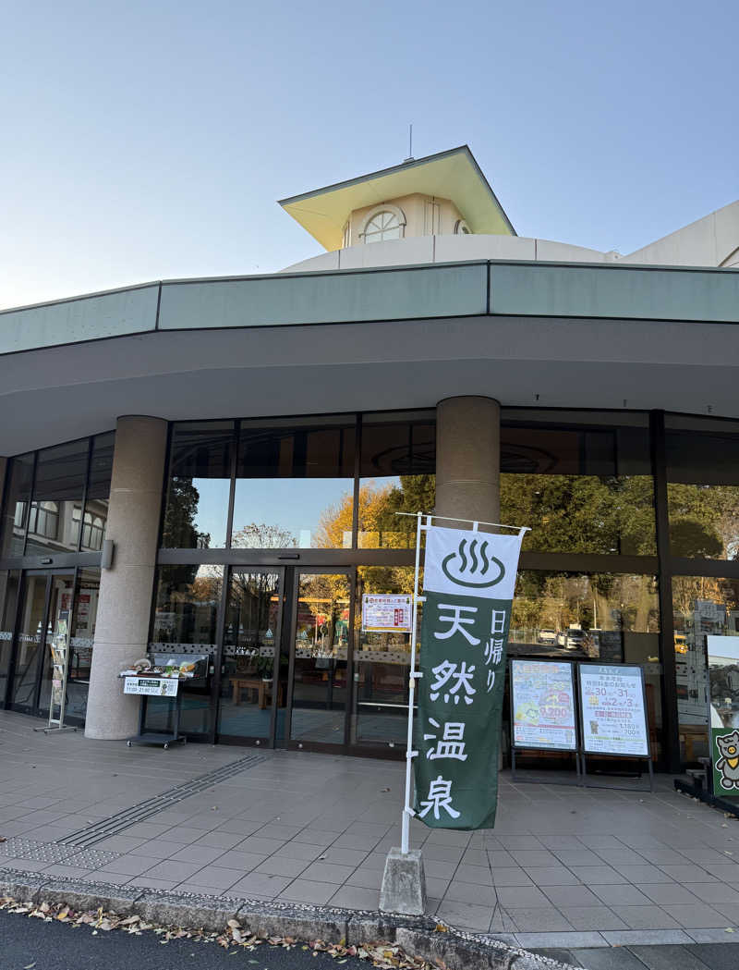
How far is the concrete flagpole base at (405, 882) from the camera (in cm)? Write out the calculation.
Edge pixels: (399, 849), (399, 915)
Real span: about 36.8 cm
Span in the image = 915 - 849 = 66 px
Focal length: about 670 px
Depth = focal length * real span / span in the image = 670 * 36.8 / 66 = 373.6 cm
